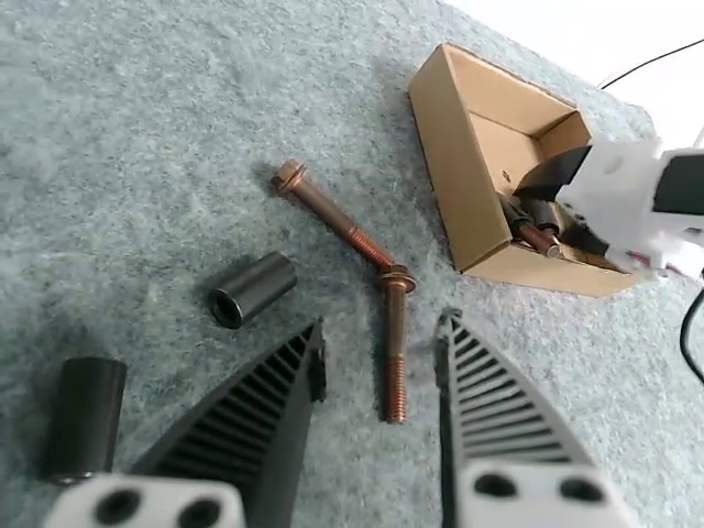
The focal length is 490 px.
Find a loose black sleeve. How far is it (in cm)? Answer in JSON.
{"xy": [254, 289], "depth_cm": 18.6}
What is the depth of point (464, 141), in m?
0.286
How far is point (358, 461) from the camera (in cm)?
19.1
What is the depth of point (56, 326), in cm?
15.7
